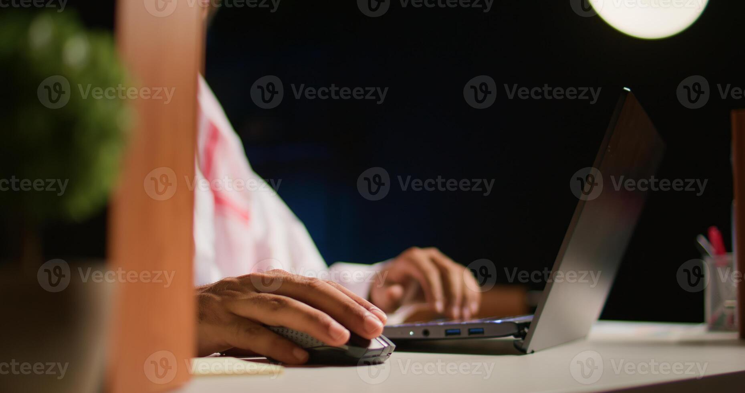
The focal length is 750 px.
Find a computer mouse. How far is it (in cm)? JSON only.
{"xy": [341, 353], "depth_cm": 60.4}
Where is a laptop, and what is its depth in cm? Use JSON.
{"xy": [577, 247], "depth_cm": 68.0}
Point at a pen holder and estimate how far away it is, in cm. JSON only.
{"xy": [722, 292], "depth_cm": 100.6}
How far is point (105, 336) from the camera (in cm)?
42.6
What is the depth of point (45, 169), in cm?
38.5
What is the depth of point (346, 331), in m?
0.589
